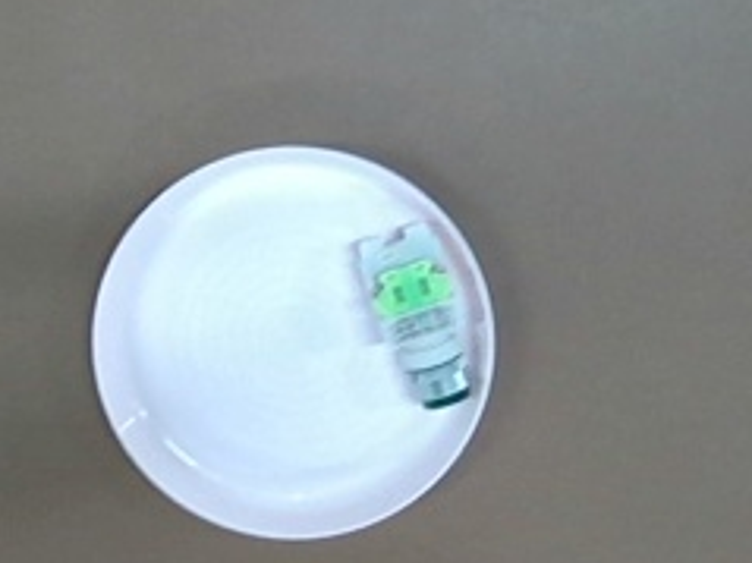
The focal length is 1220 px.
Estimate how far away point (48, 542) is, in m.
0.596
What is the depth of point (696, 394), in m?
0.573
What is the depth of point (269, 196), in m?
0.561
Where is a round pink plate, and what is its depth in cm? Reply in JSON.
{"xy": [237, 347], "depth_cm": 57.2}
